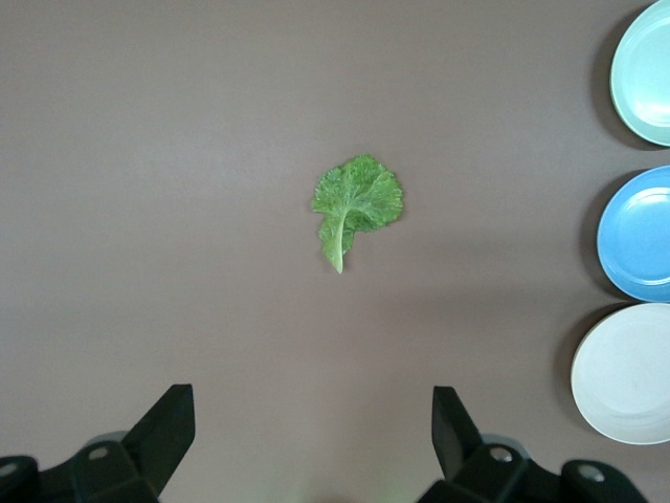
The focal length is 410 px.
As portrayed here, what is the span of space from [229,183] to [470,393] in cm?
50.0

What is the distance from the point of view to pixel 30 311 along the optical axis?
2.141ft

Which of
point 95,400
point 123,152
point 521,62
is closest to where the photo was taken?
point 521,62

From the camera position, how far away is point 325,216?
61.0 centimetres

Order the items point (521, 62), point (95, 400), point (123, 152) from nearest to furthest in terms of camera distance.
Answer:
point (521, 62), point (123, 152), point (95, 400)

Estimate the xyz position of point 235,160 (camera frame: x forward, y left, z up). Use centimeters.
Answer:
(60.4, 15.4, 14.2)

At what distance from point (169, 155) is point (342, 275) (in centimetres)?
31.7

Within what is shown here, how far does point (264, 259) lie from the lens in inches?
24.64

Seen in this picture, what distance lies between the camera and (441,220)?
607mm

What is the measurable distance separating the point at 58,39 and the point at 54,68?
4.1cm

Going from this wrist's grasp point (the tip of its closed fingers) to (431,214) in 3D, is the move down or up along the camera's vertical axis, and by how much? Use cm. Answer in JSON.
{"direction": "up", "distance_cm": 12.4}

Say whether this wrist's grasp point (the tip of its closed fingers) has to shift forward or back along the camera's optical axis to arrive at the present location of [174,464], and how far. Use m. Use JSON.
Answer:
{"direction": "back", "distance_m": 0.030}

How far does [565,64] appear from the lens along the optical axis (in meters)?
0.57

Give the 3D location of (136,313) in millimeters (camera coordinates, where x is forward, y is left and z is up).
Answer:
(647, 323, -93)

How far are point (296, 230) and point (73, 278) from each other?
1.205 feet

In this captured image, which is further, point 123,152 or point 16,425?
point 16,425

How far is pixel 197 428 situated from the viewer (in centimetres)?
67.5

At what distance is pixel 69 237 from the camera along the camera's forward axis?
63.1 centimetres

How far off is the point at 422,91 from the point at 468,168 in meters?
0.13

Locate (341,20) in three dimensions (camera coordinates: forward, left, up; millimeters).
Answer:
(567, -5, 331)

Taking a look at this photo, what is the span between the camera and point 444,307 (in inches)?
24.70

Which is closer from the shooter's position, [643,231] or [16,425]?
[643,231]

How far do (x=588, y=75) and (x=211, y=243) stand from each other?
59.9cm

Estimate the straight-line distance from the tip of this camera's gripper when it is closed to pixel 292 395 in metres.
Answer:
0.53

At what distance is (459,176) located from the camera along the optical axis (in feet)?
1.95

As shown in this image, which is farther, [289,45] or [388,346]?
[388,346]

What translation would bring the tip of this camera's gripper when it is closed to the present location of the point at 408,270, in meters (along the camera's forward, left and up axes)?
(0.456, -0.118, 0.040)
